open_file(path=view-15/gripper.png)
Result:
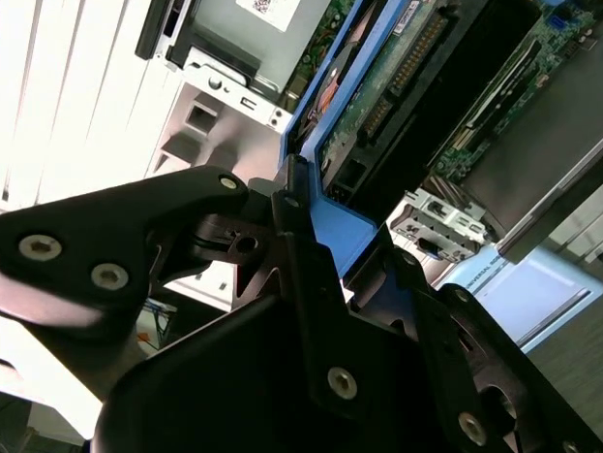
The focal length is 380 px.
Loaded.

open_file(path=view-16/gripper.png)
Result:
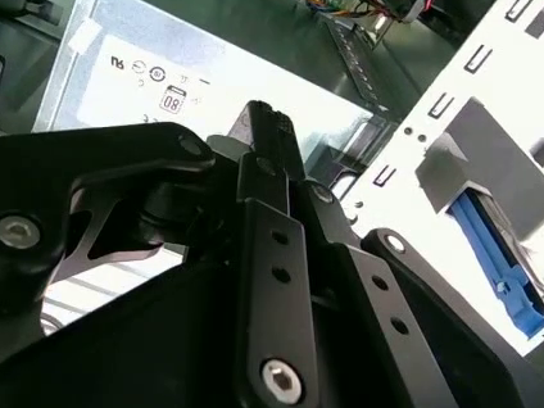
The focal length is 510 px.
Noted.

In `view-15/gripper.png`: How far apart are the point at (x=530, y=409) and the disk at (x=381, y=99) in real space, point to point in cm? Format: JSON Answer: {"result_cm": 9.3}
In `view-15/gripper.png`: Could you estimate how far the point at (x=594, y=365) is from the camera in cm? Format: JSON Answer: {"result_cm": 195.2}
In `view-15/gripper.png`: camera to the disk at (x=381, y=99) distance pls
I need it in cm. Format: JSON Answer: {"result_cm": 12.1}
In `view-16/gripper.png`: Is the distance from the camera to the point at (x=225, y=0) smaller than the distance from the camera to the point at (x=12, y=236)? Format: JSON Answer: {"result": false}
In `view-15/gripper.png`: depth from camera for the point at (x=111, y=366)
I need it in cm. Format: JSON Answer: {"result_cm": 6.6}
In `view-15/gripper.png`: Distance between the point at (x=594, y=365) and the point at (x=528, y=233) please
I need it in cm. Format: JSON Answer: {"result_cm": 219.6}
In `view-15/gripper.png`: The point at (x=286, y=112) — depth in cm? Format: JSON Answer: {"result_cm": 27.8}
